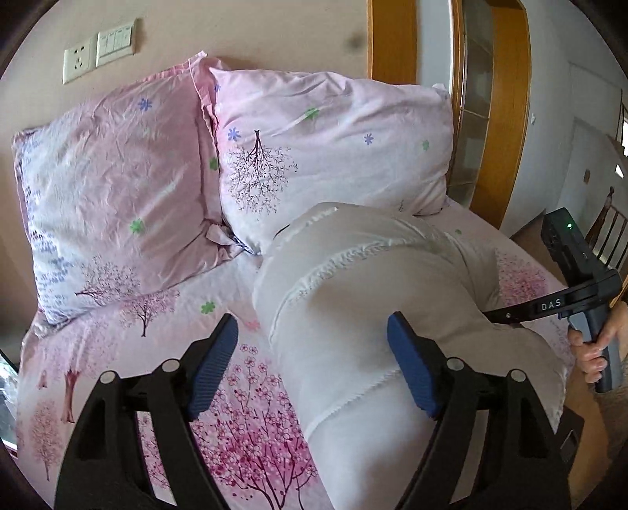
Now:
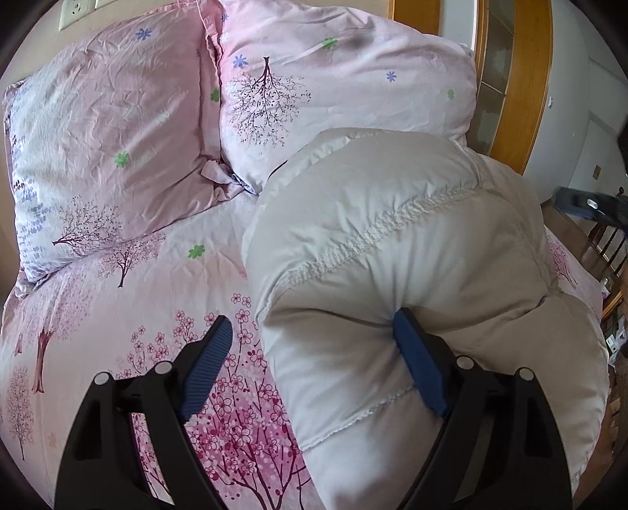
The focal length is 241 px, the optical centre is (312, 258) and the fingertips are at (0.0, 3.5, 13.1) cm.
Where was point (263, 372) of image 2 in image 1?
[268, 403]
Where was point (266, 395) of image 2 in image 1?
[271, 421]
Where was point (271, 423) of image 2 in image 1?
[276, 441]
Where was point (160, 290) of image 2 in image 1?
[179, 341]
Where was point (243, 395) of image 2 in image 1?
[254, 421]
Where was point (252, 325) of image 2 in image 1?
[258, 369]
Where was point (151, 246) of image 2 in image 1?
[167, 301]
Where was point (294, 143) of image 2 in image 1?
[285, 209]
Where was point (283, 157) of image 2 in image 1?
[277, 223]
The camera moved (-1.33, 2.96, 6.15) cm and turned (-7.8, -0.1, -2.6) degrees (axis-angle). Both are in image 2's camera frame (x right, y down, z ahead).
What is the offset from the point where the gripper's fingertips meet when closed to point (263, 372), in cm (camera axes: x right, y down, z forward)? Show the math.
Same point in image 1: (268, 403)
Lens distortion: too large to triangulate
Depth by eye ~ 18.1 cm
Right of the camera ~ -4.0 cm
Down from the camera ~ 9.4 cm
Offset = (right, down, depth) - fingertips = (-4.0, 9.4, 18.1) - (0.0, 3.5, 13.1) = (-4.0, 5.9, 5.0) cm
Would the fingertips close on that exact spot? no
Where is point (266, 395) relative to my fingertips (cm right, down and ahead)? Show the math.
Same point in image 1: (271, 421)
Lens distortion: too large to triangulate
Depth by eye ~ 16.6 cm
Right of the camera ~ -3.6 cm
Down from the camera ~ 10.9 cm
Offset = (right, down, depth) - fingertips = (-3.6, 10.9, 16.6) - (0.0, 3.5, 13.1) = (-3.6, 7.4, 3.5) cm
Would the fingertips close on that exact spot? no
